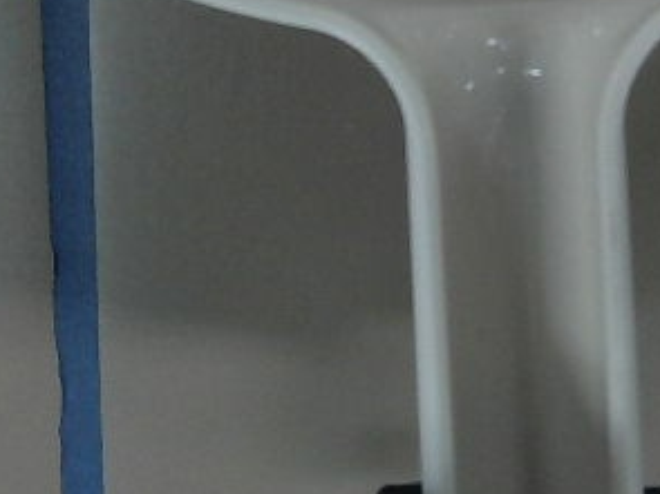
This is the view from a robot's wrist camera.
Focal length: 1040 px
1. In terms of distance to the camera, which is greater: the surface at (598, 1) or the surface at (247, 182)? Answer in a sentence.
It's the surface at (247, 182).
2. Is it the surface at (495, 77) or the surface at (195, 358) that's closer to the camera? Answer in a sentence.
The closer one is the surface at (495, 77).
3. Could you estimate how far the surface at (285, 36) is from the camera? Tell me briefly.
Close to 22.1 centimeters.
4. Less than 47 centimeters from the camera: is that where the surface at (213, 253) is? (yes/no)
Yes
